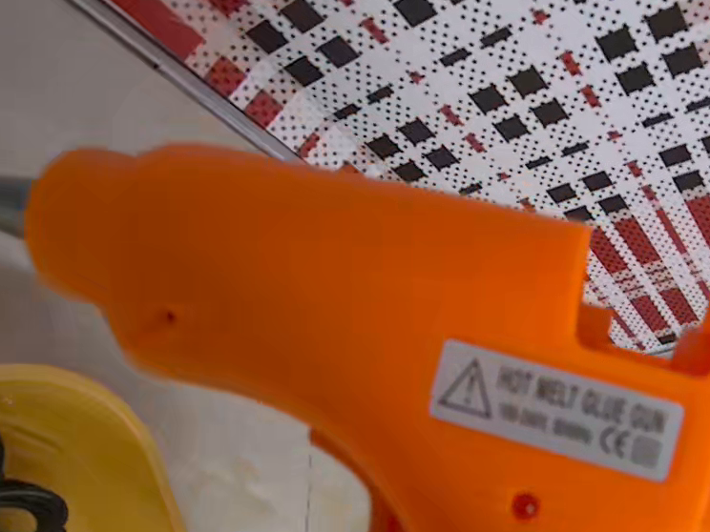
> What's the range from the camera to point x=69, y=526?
Measured from the camera, point x=69, y=526 is 33.6 cm away.
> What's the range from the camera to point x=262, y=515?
Measured from the camera, point x=262, y=515 is 40.6 cm away.
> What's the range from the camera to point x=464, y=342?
Measured from the camera, point x=464, y=342 is 7.3 cm away.
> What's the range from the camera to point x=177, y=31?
Measured from the camera, point x=177, y=31 is 49.5 cm away.
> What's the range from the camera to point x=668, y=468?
Measured from the camera, point x=668, y=468 is 6.3 cm away.
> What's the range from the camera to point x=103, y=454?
Measured from the camera, point x=103, y=454 is 32.4 cm away.
